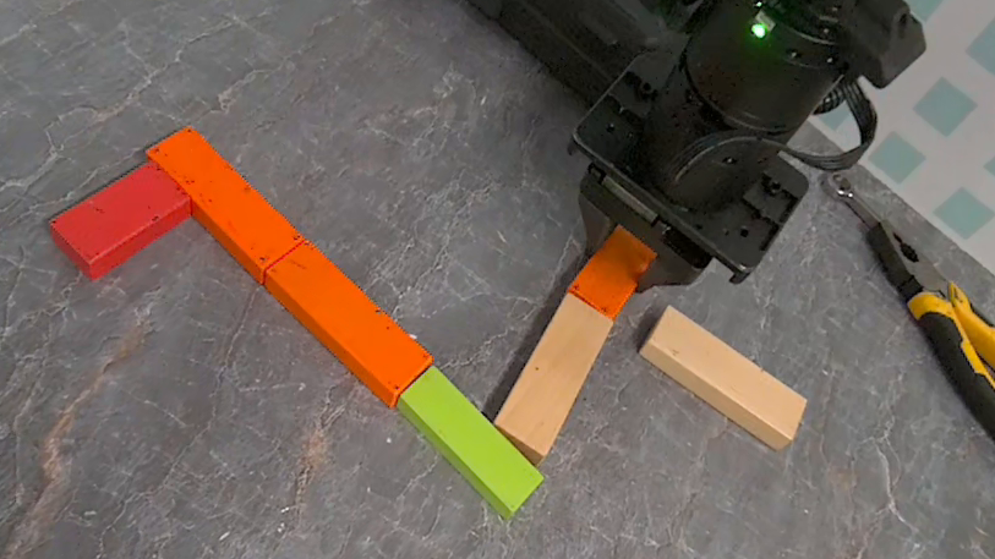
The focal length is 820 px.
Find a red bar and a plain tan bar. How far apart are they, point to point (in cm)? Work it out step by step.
Red bar: pixel (125, 222), depth ≈ 40.0 cm
Plain tan bar: pixel (555, 373), depth ≈ 41.6 cm
Difference across the image ≈ 22.3 cm
Depth difference = 41.6 - 40.0 = 1.6 cm
Total distance = √(difference across the image² + depth difference²) = √(22.3² + 1.6²) = 22.4 cm
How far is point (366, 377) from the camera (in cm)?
39.8
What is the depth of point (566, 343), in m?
0.427
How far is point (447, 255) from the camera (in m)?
0.454
